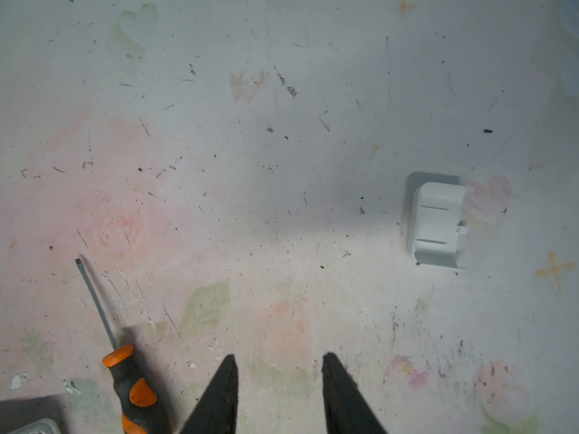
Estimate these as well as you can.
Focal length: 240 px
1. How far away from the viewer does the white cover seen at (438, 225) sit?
The white cover seen at (438, 225) has a depth from the camera of 185 millimetres.
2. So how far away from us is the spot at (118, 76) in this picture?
The range from the camera to the spot at (118, 76) is 197 millimetres.
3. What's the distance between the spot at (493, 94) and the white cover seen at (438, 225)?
The vector from the spot at (493, 94) to the white cover seen at (438, 225) has a length of 99 millimetres.
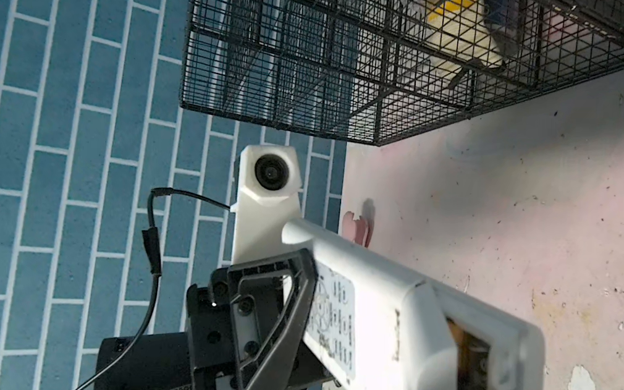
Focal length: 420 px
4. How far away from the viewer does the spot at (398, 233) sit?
The spot at (398, 233) has a depth from the camera of 505 millimetres.
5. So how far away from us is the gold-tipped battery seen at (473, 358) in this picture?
The range from the camera to the gold-tipped battery seen at (473, 358) is 94 millimetres.
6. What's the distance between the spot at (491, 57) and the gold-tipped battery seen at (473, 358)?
The vector from the spot at (491, 57) to the gold-tipped battery seen at (473, 358) has a length of 268 millimetres.
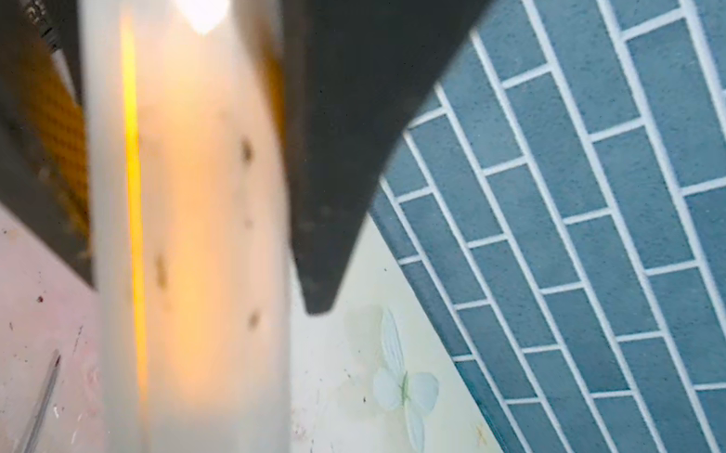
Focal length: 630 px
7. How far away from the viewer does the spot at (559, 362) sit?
The spot at (559, 362) has a depth from the camera of 672 millimetres.
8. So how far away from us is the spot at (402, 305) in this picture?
The range from the camera to the spot at (402, 305) is 597 millimetres.
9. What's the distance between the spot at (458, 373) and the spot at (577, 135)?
The vector from the spot at (458, 373) to the spot at (577, 135) has a length of 246 millimetres.
